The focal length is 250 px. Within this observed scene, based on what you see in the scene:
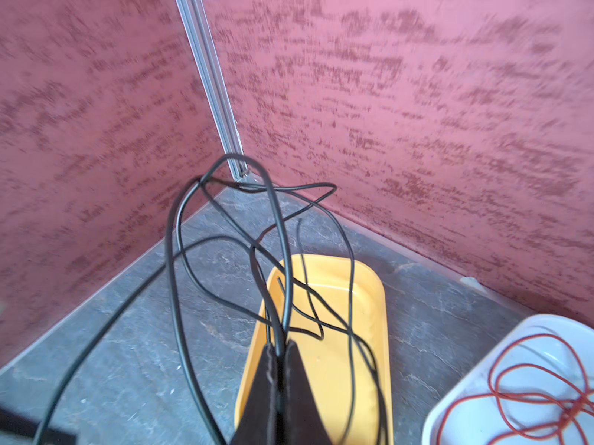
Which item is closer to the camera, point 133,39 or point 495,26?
point 495,26

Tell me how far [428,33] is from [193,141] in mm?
484

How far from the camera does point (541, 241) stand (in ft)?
1.11

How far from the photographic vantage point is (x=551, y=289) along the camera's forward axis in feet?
1.22

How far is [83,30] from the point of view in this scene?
1.138 feet

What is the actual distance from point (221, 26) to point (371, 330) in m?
0.55

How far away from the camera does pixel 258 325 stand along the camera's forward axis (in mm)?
338

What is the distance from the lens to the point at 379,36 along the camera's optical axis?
30.1cm

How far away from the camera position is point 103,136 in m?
0.42

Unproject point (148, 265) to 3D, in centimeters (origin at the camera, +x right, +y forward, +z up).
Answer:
(-31.0, 49.8, -8.3)

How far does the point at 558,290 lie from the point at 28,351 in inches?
32.37

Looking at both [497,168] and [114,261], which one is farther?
[114,261]

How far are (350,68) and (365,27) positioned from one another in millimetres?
48

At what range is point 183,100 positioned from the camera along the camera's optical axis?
512 mm

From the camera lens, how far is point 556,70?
237 mm

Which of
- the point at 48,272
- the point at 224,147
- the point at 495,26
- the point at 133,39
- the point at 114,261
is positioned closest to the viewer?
the point at 495,26

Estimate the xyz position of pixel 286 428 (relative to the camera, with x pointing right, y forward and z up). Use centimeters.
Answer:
(-0.3, 6.2, -4.7)
